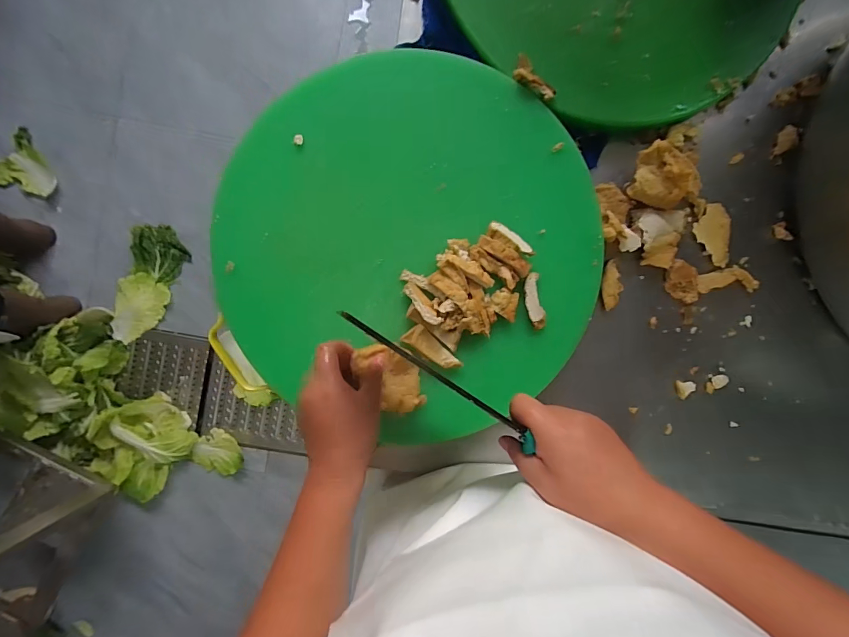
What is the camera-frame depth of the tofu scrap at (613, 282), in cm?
46.8
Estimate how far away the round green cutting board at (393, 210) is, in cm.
43.7
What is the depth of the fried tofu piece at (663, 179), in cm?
44.5
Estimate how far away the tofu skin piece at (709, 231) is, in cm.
47.3
